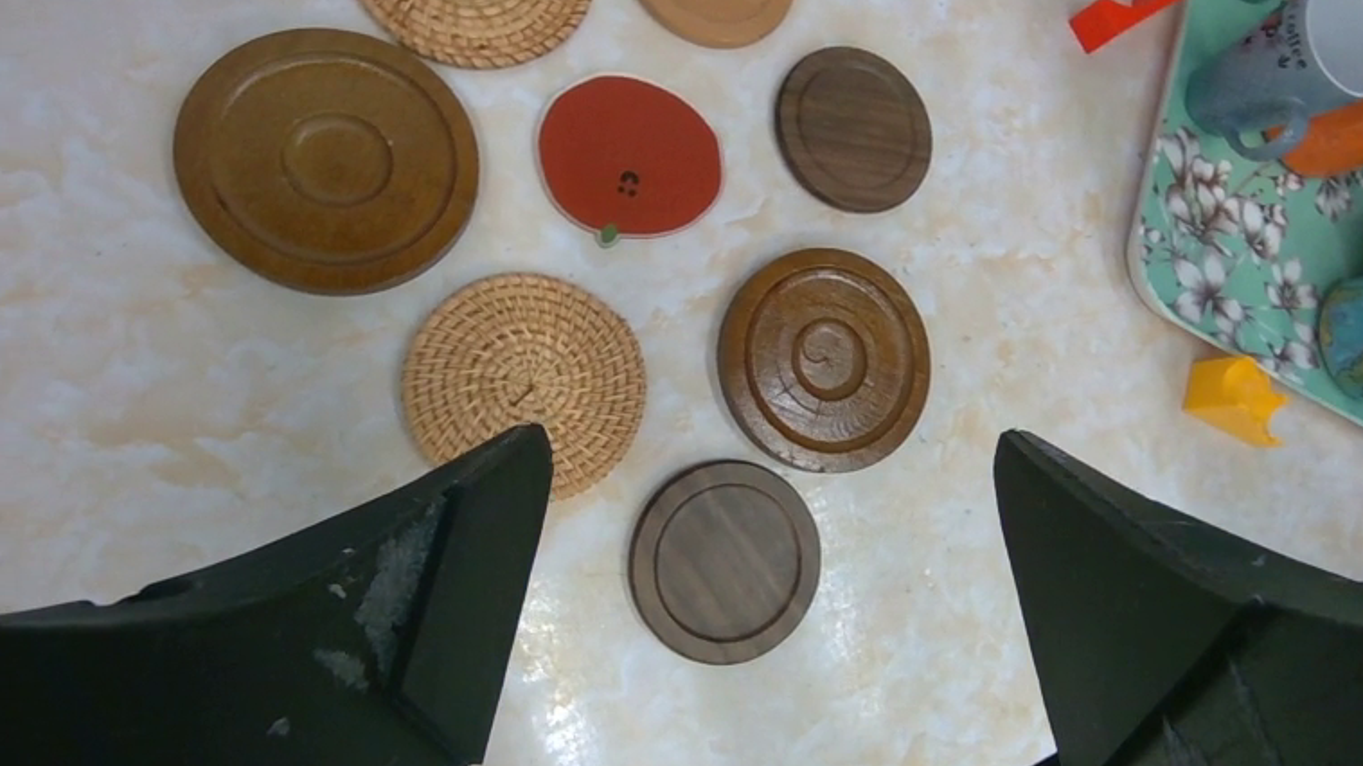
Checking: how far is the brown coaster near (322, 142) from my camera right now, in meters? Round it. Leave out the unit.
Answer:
0.31
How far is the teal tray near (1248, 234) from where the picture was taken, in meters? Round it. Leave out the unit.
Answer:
0.50
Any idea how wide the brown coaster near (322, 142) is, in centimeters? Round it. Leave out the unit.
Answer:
11
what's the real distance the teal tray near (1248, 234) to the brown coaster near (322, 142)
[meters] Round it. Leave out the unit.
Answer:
0.53
